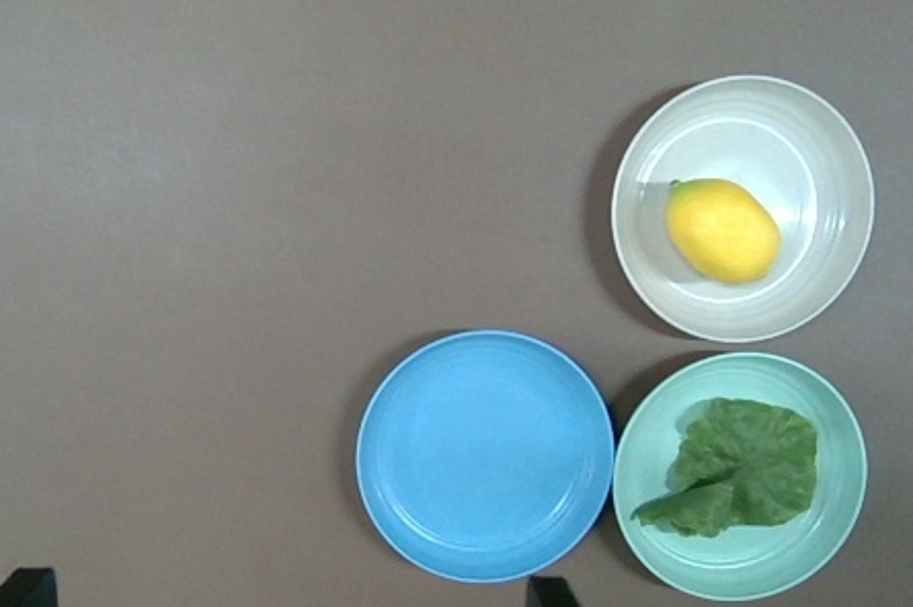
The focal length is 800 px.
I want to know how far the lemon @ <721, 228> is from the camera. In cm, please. It's about 57 cm away.
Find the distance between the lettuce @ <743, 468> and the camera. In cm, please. The camera is 62 cm from the lettuce @ <743, 468>.
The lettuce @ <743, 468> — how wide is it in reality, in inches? I'd put it at 4 in.
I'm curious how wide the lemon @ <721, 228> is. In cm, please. Close to 6 cm.
